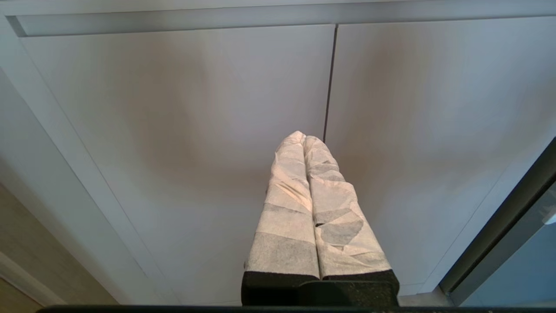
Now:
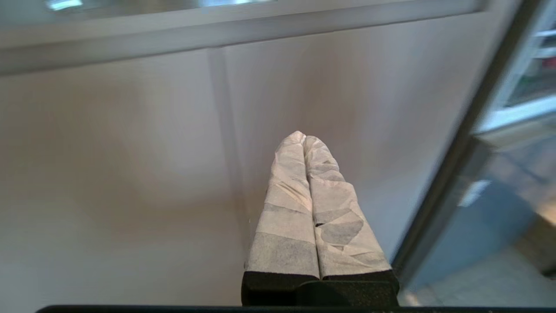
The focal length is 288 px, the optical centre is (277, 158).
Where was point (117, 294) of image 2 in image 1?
[200, 235]
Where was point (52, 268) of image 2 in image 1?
[163, 198]
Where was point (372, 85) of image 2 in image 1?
[471, 78]
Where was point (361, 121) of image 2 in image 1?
[452, 113]
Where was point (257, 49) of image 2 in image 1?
[374, 31]
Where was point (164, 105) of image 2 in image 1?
[285, 71]
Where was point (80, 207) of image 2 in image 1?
[198, 149]
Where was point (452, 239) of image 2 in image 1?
[525, 259]
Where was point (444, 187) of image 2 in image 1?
[525, 200]
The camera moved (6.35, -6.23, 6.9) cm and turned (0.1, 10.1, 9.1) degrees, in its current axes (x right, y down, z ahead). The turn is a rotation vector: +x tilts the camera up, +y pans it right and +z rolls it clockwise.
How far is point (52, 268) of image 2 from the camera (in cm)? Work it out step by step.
In image 1: (163, 198)
Lens distortion: small
Without the rotation = (163, 198) rotated by (-0.1, -10.1, -9.1) degrees = (108, 226)
Parallax in x = 108 - 52 = 56 px
Pixels from centre = 108 - 277 = -169 px
Depth = (focal length · move right - pixels from centre · move ahead) / parallax = (288 · 6.35 - (-169) · 6.9) / 56 = (1828.8 - (-1166.1)) / 56 = 2994.9 / 56 = 53.5 cm
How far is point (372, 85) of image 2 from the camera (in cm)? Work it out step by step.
In image 1: (471, 78)
Lens distortion: small
Without the rotation = (471, 78) rotated by (-0.1, -10.1, -9.1) degrees = (391, 62)
Parallax in y = 62 - 85 = -23 px
Pixels from centre = 62 - 158 = -96 px
Depth = (focal length · move down - pixels from centre · move ahead) / parallax = (288 · (-6.23) - (-96) · 6.9) / (-23) = (-1794.24 - (-662.4)) / (-23) = -1131.84 / (-23) = 49.2 cm
